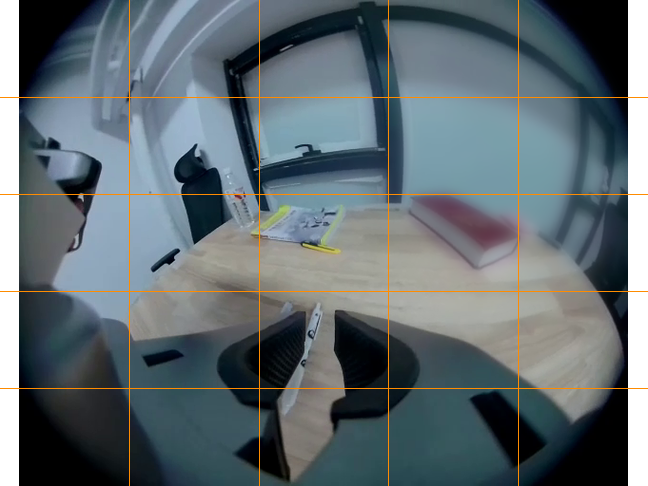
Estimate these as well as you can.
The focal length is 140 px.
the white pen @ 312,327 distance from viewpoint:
175 millimeters
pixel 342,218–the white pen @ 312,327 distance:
331 millimeters
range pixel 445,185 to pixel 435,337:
970 millimeters
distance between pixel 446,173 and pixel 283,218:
906 millimeters
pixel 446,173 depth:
613 millimeters
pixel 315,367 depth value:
135 millimeters
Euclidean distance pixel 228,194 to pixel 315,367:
547 millimeters
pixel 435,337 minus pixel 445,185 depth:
-595 millimeters
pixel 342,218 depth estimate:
438 millimeters
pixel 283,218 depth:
490 millimeters
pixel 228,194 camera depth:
450 millimeters
